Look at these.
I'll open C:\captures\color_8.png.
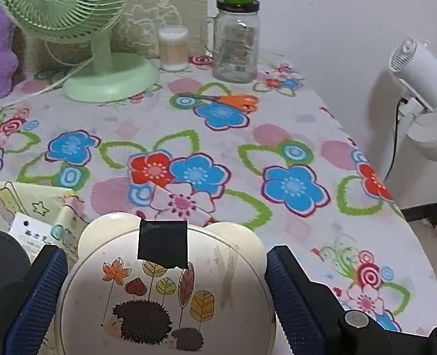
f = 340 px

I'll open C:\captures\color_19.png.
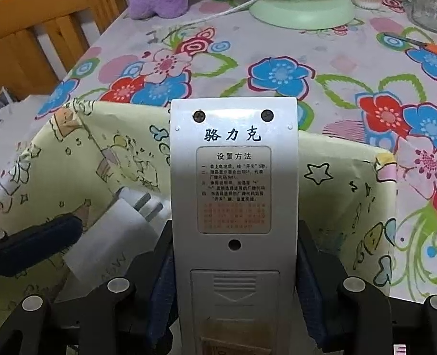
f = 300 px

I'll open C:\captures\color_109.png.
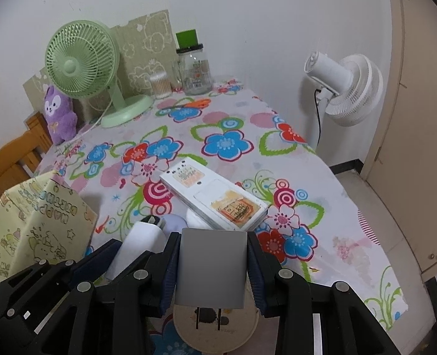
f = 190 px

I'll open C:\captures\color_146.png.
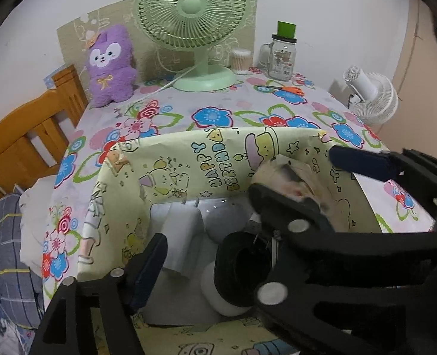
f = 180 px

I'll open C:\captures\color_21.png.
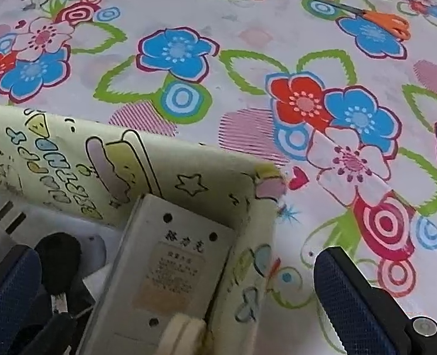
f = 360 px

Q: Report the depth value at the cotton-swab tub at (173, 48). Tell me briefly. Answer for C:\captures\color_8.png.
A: Approximately 57.6 cm.
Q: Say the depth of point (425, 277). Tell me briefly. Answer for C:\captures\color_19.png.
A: It's about 16.2 cm away.
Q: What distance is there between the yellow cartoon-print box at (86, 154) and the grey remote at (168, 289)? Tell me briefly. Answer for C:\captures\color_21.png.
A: Close to 6.8 cm.
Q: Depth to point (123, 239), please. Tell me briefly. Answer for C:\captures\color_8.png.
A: Somewhere near 11.6 cm.
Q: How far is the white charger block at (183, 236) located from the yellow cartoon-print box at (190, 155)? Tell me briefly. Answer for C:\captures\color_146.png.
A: I get 6.6 cm.
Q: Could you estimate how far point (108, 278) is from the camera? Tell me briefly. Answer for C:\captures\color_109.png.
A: Maybe 10.8 cm.
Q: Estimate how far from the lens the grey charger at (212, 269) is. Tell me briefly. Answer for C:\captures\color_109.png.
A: I'd estimate 9.6 cm.
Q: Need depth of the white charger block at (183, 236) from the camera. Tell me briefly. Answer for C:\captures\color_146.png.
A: The white charger block at (183, 236) sits about 13.7 cm away.
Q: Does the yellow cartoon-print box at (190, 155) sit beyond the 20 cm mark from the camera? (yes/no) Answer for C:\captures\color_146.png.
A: no
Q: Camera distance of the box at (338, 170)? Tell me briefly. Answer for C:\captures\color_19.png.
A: That's 12.9 cm.
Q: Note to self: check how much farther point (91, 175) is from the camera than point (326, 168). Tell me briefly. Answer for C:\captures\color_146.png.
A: It's 10.1 cm farther away.
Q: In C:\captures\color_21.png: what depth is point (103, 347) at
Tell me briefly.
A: 13.3 cm, roughly.
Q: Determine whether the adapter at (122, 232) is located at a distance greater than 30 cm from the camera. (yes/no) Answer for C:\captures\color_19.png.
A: no
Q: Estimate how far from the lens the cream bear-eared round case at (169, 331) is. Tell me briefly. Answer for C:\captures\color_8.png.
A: About 10.0 cm.
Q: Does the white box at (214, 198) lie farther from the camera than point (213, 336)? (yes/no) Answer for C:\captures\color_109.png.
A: yes
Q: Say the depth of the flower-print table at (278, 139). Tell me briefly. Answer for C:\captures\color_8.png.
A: Roughly 45.1 cm.
